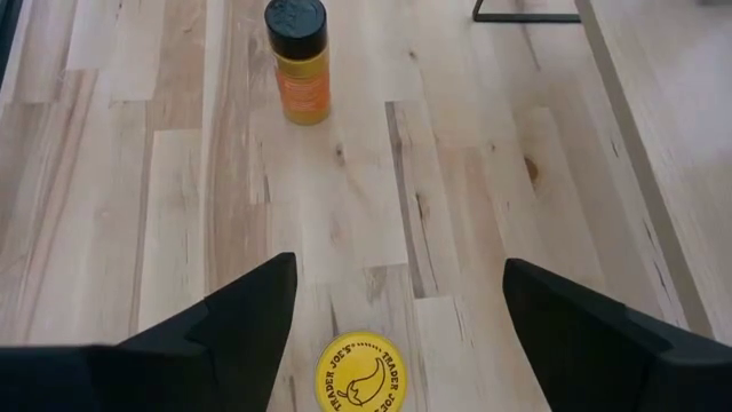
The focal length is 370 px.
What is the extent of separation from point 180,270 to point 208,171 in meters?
0.092

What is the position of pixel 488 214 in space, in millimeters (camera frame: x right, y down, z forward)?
(114, 5, 347)

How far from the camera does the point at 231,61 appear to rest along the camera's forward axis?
1.251 feet

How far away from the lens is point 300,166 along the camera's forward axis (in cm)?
34.8

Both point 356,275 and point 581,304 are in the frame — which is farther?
point 356,275

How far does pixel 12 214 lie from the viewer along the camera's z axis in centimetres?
31.2

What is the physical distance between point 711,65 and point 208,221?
1.254ft

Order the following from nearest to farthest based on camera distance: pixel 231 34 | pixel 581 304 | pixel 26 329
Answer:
pixel 581 304
pixel 26 329
pixel 231 34

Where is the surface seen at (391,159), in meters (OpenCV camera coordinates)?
(0.023, -0.048, 0.358)

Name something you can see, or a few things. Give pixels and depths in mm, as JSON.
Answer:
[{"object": "yellow-lidded jar", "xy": [361, 372], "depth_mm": 192}]

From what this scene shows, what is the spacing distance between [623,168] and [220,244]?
1.313 ft

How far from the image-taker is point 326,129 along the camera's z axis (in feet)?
1.190

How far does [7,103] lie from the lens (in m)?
0.345

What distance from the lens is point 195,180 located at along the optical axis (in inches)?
13.19

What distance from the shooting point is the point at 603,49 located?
0.234m

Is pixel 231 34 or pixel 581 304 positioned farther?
pixel 231 34

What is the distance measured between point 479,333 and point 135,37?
1.462ft

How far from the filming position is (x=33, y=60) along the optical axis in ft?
1.191
